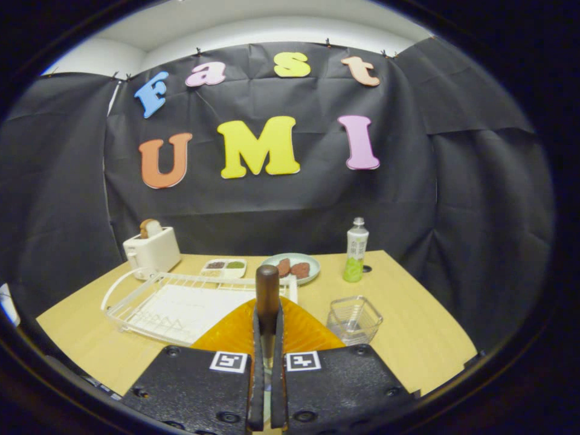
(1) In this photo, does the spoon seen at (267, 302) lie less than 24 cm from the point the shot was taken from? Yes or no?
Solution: yes
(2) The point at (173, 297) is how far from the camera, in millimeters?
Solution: roughly 411 mm
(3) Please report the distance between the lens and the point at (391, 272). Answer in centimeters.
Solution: roughly 56.8 cm
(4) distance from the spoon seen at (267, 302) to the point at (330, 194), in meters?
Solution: roughly 0.765 m
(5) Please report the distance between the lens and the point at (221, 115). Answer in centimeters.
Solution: roughly 74.1 cm
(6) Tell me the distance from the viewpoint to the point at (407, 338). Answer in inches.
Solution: roughly 10.4 in
